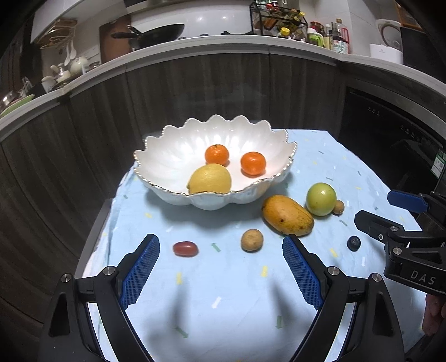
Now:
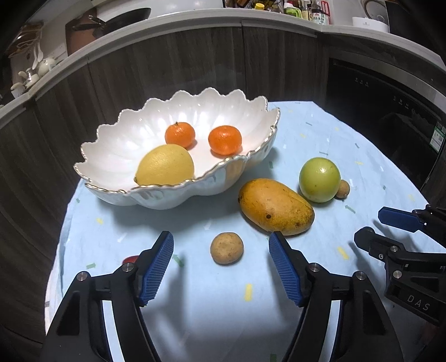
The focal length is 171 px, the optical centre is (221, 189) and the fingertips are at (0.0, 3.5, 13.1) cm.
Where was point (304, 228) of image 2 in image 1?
[306, 231]
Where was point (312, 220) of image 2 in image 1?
[311, 226]
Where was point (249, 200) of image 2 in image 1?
[269, 209]
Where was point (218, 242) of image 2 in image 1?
[247, 234]
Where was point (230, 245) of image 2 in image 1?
[255, 237]
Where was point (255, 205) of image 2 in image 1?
[273, 213]
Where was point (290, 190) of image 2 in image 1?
[298, 204]
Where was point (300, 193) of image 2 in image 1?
[305, 208]
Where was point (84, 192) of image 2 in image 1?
[130, 191]
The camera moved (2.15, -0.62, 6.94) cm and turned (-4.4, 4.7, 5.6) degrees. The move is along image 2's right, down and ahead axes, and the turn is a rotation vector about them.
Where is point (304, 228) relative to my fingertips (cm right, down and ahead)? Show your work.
Same point in image 1: (306, 231)
Lens distortion: significant, but it mostly cancels in the depth
With the camera's turn undone = (306, 231) rotated by (4.4, -4.7, -5.6) degrees = (291, 209)
Shift in y = 209 − 228 = -19 px
Pixels from centre = 209 − 189 = 20 px
Depth = (focal length × move down − pixels from centre × move ahead) / shift = (171 × (-0.62) − 20 × 6.94) / (-19) = (-106.02 − 138.8) / (-19) = -244.82 / (-19) = 12.9 cm
Right of the camera ≈ 7.0 cm
Down from the camera ≈ 3.2 cm
From the fingertips = (right, down, depth) − fingertips = (7.0, 3.2, 12.9) − (0.0, 3.5, 13.1) = (7.0, -0.3, -0.2) cm
Is that point where the fingertips would close? no
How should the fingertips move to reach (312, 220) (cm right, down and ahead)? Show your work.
Same point in image 1: (311, 226)
Lens distortion: too large to triangulate
Estimated depth ≈ 13.8 cm
Right of the camera ≈ 8.3 cm
Down from the camera ≈ 2.8 cm
From the fingertips = (right, down, depth) − fingertips = (8.3, 2.8, 13.8) − (0.0, 3.5, 13.1) = (8.3, -0.7, 0.7) cm
Is that point where the fingertips would close? no
